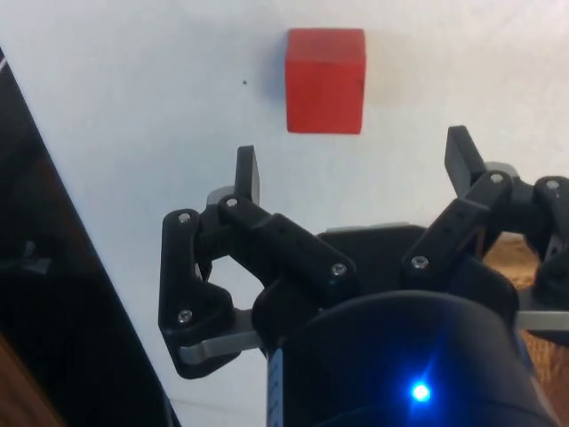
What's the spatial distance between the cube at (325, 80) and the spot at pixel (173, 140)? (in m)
The distance is about 0.150 metres.

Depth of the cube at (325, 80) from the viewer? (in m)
I'd estimate 0.318 metres.

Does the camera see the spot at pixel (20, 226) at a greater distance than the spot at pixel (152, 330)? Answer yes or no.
Yes

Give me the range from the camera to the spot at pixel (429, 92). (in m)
Somewhere near 0.376 metres.

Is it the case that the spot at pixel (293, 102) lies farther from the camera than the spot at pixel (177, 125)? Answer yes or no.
No

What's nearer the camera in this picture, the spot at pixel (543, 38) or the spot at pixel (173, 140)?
The spot at pixel (543, 38) sits closer.

